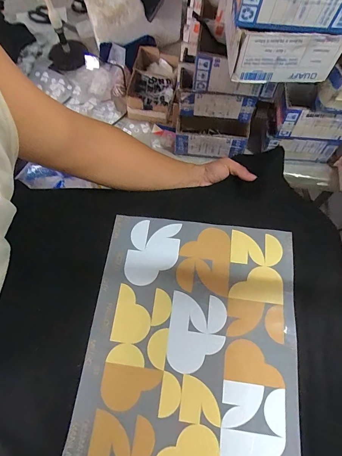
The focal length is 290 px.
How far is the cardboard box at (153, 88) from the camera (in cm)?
73.7
